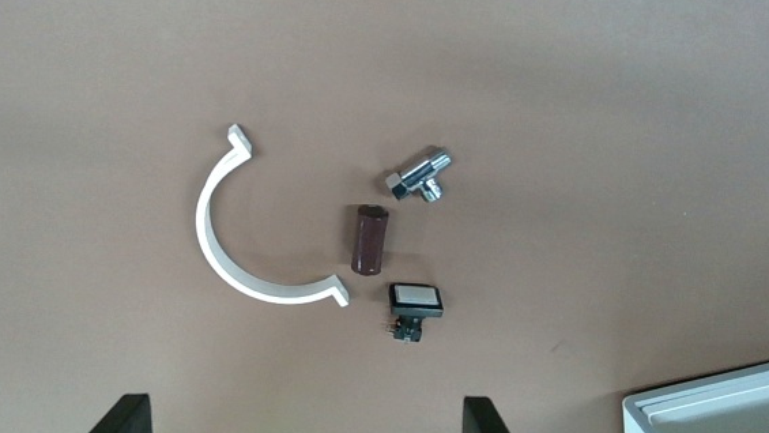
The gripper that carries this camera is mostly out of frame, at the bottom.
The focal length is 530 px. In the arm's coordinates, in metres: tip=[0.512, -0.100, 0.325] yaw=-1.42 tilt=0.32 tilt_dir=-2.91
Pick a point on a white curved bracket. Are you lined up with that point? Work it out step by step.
White curved bracket: pixel (206, 232)
Going straight down, the gripper lands at: (317, 149)
Error right in the picture ≈ -0.104 m
Error up in the picture ≈ -0.071 m
Picture right, in the arm's axes = (cos(yaw), sin(yaw)) = (cos(-1.42), sin(-1.42)) = (0.150, -0.989)
Picture up, in the arm's axes = (-sin(yaw), cos(yaw)) = (0.989, 0.150)
Move = error right · picture right + error up · picture up = -0.104 · (0.150, -0.989) + (-0.071) · (0.989, 0.150) = (-0.086, 0.092) m
Target = tip + move = (0.512, -0.100) + (-0.086, 0.092) = (0.426, -0.008) m
Length of the move = √((-0.086)² + 0.092²) = 0.126 m
Lined up (within 0.02 m)? 0.126 ≥ 0.02, so no
